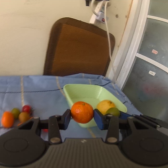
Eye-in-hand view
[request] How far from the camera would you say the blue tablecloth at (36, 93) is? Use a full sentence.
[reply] The range from the camera to the blue tablecloth at (36, 93) is 12.6 in.
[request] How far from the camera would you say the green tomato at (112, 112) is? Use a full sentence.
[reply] The range from the camera to the green tomato at (112, 112) is 7.1 in.
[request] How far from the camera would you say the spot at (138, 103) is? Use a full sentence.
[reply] The range from the camera to the spot at (138, 103) is 19.7 in.
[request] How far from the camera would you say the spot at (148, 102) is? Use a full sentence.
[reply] The range from the camera to the spot at (148, 102) is 17.6 in.
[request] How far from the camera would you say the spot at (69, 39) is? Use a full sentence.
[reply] The range from the camera to the spot at (69, 39) is 14.7 in.
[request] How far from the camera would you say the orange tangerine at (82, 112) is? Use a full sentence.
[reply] The range from the camera to the orange tangerine at (82, 112) is 5.2 in.
